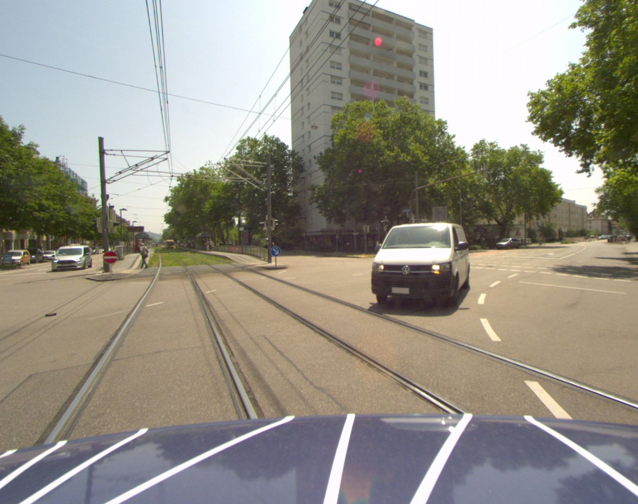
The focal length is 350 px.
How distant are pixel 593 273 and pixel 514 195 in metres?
49.9

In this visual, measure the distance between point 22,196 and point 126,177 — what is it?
19100 millimetres

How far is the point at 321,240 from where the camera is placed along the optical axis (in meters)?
55.4

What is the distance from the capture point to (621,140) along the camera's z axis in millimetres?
20234

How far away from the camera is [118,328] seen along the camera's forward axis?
750cm

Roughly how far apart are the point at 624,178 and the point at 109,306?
44097 mm

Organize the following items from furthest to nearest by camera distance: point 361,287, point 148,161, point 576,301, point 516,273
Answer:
point 148,161 → point 516,273 → point 361,287 → point 576,301

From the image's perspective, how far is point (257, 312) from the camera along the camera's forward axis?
8275mm

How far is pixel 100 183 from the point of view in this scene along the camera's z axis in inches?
833

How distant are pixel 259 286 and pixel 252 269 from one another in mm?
8577

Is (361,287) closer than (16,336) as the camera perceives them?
No

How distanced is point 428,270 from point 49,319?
9056mm

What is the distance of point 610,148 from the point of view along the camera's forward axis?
22239 millimetres

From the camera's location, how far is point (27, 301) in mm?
12447

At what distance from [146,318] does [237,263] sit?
18331mm

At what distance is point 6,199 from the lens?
32342mm

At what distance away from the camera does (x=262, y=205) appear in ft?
203

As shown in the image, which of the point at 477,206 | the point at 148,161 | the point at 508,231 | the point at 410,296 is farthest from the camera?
the point at 508,231

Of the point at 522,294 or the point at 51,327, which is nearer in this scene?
the point at 51,327

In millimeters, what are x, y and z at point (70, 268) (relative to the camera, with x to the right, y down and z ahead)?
(-16859, 1116, 25571)

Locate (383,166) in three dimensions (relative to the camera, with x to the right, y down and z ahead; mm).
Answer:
(8284, -10671, 42146)

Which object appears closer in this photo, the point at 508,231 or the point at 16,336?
the point at 16,336

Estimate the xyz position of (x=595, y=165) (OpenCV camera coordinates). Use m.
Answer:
(23.60, -7.34, 26.98)
